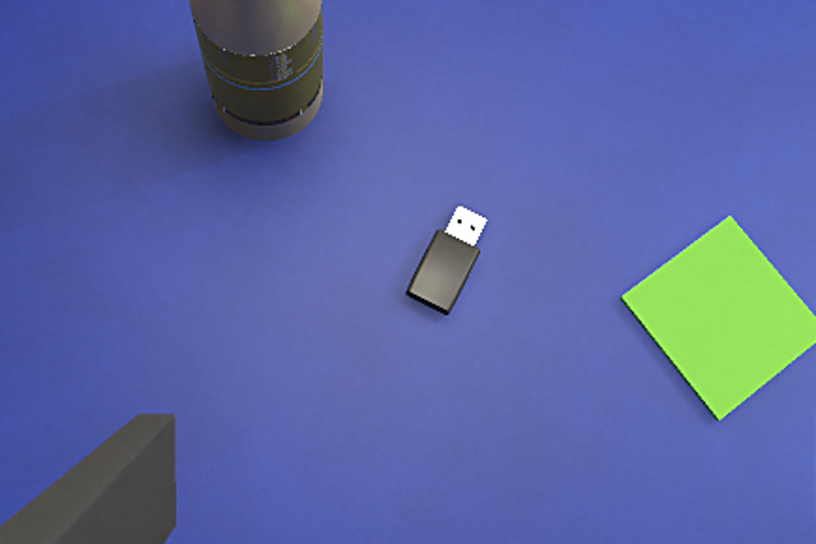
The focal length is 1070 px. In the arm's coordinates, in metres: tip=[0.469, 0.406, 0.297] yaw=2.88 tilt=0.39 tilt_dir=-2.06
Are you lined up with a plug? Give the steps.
Plug: pixel (447, 261)
Going straight down, the gripper lands at: (402, 526)
Offset right in the image ~ 0.017 m
Offset up in the image ~ 0.091 m
Image right, in the arm's axes = (cos(yaw), sin(yaw)) = (cos(2.88), sin(2.88)) = (-0.966, 0.259)
Image up, in the arm's axes = (-sin(yaw), cos(yaw)) = (-0.259, -0.966)
Move = offset right * image right + offset up * image up = 0.017 * (-0.966, 0.259) + 0.091 * (-0.259, -0.966) = (-0.040, -0.084) m
New position = tip + move = (0.469, 0.406) + (-0.040, -0.084) = (0.429, 0.322) m
Length of the move = sqrt((-0.040)**2 + (-0.084)**2) = 0.093 m
Lined up (within 0.02 m)? 0.093 >= 0.02, so no
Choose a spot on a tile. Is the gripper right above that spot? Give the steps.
Tile: pixel (723, 317)
Going straight down, the gripper lands at: (402, 526)
Offset right in the image ~ 0.118 m
Offset up in the image ~ 0.072 m
Image right, in the arm's axes = (cos(yaw), sin(yaw)) = (cos(2.88), sin(2.88)) = (-0.966, 0.259)
Image up, in the arm's axes = (-sin(yaw), cos(yaw)) = (-0.259, -0.966)
Move = offset right * image right + offset up * image up = 0.118 * (-0.966, 0.259) + 0.072 * (-0.259, -0.966) = (-0.133, -0.039) m
New position = tip + move = (0.469, 0.406) + (-0.133, -0.039) = (0.336, 0.367) m
Length of the move = sqrt((-0.133)**2 + (-0.039)**2) = 0.139 m
Lined up (within 0.02 m)? 0.139 >= 0.02, so no
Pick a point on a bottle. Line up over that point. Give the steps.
Bottle: pixel (256, 2)
Going straight down, the gripper lands at: (402, 526)
Offset right in the image ~ -0.049 m
Offset up in the image ~ 0.144 m
Image right, in the arm's axes = (cos(yaw), sin(yaw)) = (cos(2.88), sin(2.88)) = (-0.966, 0.259)
Image up, in the arm's axes = (-sin(yaw), cos(yaw)) = (-0.259, -0.966)
Move = offset right * image right + offset up * image up = -0.049 * (-0.966, 0.259) + 0.144 * (-0.259, -0.966) = (0.010, -0.152) m
New position = tip + move = (0.469, 0.406) + (0.010, -0.152) = (0.479, 0.254) m
Length of the move = sqrt(0.010**2 + (-0.152)**2) = 0.152 m
Already lined up (within 0.02 m)? 0.152 >= 0.02, so no
